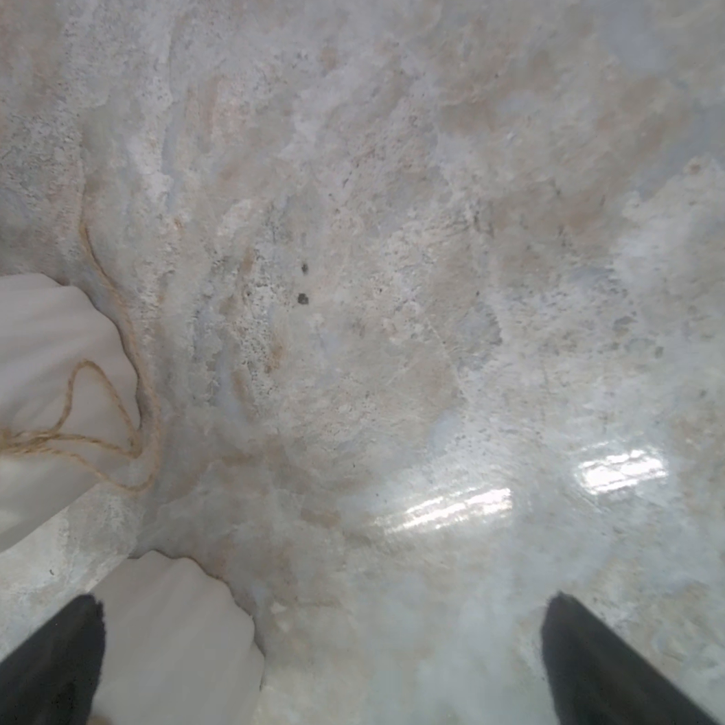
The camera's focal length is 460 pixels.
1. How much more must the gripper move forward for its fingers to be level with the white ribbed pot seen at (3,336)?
About 8.4 centimeters.
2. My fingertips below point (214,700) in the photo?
No.
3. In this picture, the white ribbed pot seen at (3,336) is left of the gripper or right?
Left.
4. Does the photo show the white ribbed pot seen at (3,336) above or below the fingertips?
Above.
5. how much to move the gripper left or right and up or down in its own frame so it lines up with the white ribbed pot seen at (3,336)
Left by 11.5 centimeters and up by 2.2 centimeters.
